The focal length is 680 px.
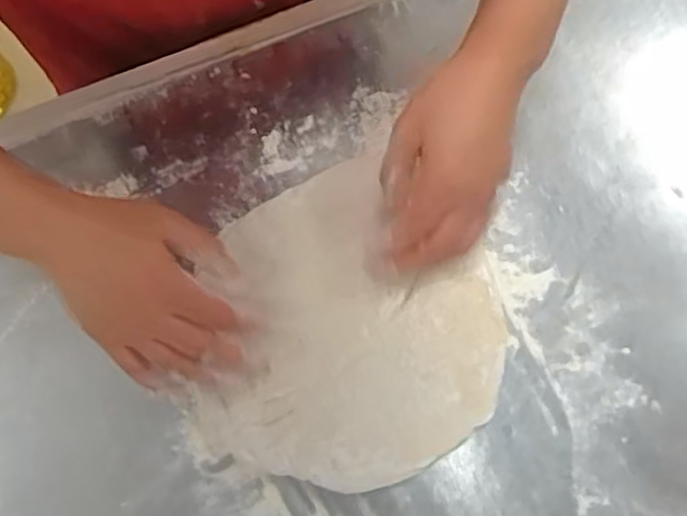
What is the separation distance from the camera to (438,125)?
400 millimetres

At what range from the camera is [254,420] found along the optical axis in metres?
0.454

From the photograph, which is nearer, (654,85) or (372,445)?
(372,445)

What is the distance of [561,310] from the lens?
19.30 inches

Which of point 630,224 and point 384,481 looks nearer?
point 384,481

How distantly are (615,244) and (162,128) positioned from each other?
35.1cm

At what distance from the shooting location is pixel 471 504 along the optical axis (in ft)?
1.507

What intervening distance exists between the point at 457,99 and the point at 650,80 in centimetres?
22.3

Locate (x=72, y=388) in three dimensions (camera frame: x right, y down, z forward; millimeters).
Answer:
(-194, 94, 490)

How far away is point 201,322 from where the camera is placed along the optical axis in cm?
44.9

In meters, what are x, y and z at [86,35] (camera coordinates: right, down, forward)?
(-0.212, -0.183, 0.562)

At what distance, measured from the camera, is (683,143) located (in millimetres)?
523

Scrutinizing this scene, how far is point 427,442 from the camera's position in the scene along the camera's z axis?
0.448 m

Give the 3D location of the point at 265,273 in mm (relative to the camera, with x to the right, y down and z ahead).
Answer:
(-55, 11, 480)

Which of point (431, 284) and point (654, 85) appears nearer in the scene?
point (431, 284)

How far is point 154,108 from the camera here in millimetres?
527

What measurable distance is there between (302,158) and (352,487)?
23.9 centimetres

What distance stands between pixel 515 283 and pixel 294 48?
250 mm

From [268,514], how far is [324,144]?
270mm

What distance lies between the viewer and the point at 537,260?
0.499 metres

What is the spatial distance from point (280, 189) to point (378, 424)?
0.607 feet
